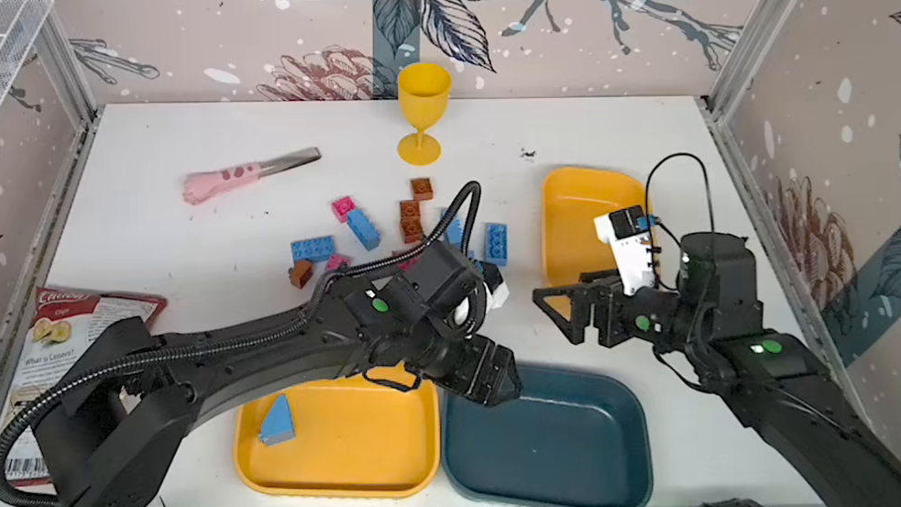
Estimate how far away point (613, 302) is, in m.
0.708
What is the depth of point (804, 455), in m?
0.526
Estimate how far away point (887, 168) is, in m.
0.837
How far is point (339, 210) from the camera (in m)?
1.071
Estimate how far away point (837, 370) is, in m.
0.965
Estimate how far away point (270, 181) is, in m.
1.143
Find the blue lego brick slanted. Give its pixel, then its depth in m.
(278, 426), 0.844 m
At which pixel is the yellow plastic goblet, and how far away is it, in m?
(421, 148), 1.181 m
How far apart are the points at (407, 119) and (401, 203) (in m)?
0.142
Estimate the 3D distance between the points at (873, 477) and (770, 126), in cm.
79.0
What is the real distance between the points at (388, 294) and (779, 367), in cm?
35.0
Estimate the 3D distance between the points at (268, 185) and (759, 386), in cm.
77.9
